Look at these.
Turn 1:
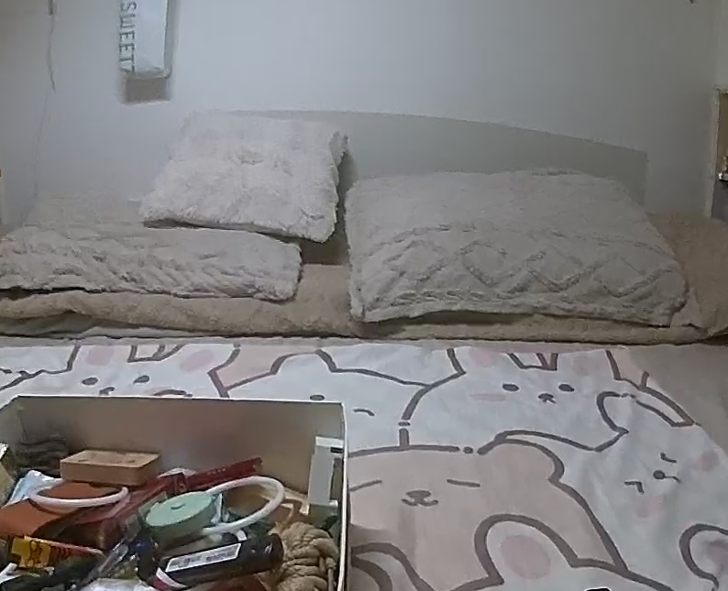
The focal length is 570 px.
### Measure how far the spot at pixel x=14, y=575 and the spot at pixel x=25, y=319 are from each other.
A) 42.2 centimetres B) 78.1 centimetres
B

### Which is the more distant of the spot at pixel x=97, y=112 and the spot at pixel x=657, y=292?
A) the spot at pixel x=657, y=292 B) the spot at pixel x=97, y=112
B

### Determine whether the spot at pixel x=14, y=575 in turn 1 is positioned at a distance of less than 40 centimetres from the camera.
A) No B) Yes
B

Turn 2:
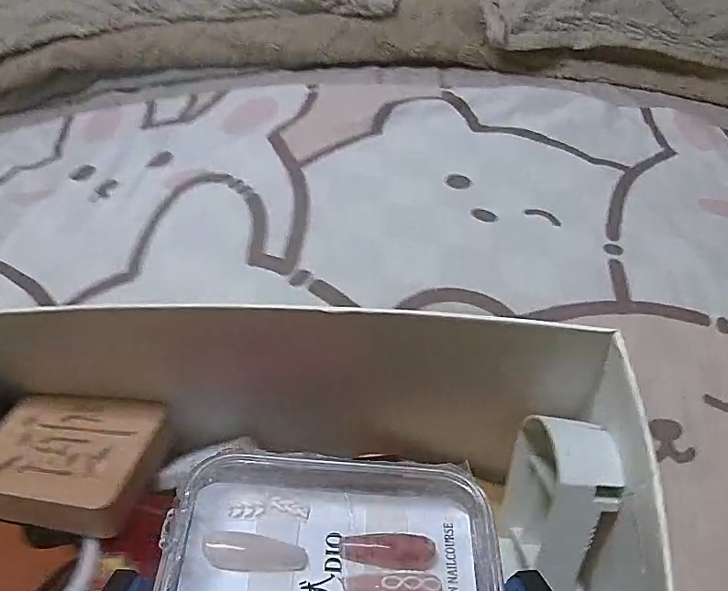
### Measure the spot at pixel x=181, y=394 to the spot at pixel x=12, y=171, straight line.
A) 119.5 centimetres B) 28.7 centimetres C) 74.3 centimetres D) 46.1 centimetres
D

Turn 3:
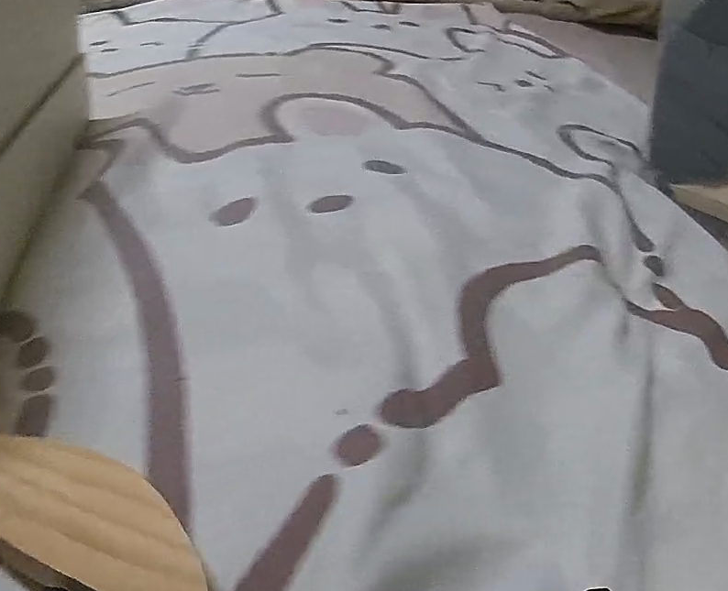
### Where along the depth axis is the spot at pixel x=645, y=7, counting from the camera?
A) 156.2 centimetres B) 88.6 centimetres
B

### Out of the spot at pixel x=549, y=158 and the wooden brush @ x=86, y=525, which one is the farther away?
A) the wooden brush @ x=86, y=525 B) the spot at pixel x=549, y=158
B

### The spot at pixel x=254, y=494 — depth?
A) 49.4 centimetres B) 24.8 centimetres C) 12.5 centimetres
C

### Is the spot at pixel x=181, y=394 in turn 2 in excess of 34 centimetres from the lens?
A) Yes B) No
B

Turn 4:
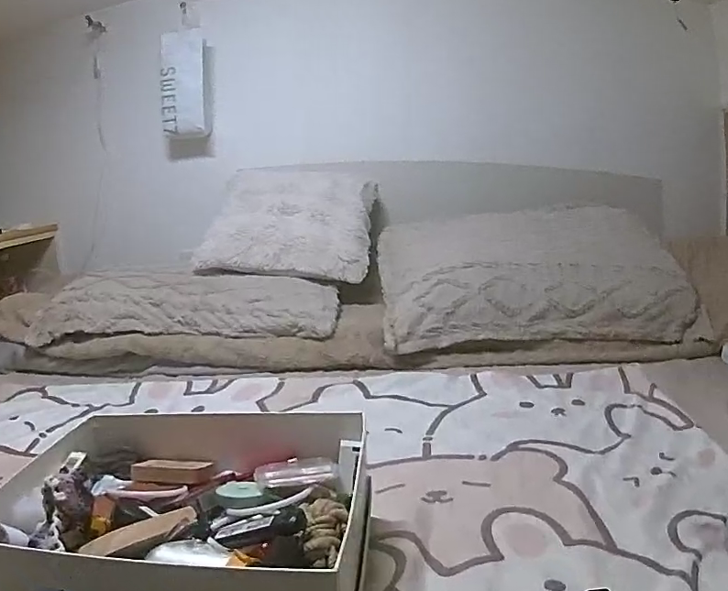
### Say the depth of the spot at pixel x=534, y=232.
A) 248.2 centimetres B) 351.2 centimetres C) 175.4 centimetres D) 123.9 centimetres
D

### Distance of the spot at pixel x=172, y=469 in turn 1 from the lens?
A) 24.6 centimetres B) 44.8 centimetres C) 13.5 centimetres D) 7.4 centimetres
B

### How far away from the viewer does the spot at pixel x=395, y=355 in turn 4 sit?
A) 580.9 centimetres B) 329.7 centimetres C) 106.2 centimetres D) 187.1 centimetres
C

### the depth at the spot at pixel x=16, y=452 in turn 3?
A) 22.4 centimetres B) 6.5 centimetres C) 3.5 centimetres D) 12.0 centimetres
D

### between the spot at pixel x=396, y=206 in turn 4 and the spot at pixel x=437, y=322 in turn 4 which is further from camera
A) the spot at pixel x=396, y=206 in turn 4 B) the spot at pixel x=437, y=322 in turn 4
A

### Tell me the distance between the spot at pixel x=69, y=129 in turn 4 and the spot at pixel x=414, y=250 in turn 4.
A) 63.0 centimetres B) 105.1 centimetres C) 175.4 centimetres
B

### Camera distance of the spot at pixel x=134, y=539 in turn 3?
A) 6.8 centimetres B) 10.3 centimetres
B

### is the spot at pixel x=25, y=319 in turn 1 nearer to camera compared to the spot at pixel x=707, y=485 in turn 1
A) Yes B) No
B

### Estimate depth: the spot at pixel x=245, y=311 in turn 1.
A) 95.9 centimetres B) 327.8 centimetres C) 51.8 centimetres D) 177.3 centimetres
A

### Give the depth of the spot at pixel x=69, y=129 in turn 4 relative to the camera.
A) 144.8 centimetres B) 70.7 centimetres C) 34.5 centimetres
A

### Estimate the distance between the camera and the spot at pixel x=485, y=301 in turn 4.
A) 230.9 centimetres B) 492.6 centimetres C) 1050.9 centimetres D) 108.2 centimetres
D

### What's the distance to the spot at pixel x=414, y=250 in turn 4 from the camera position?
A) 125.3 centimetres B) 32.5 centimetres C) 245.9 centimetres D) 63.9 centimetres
A

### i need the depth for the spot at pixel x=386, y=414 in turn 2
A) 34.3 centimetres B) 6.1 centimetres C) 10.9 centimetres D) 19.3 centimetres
D

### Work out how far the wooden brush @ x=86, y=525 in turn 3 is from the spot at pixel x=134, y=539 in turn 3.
1.2 centimetres.

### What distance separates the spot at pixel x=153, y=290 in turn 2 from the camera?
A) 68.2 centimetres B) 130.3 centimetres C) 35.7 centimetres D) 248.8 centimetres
C

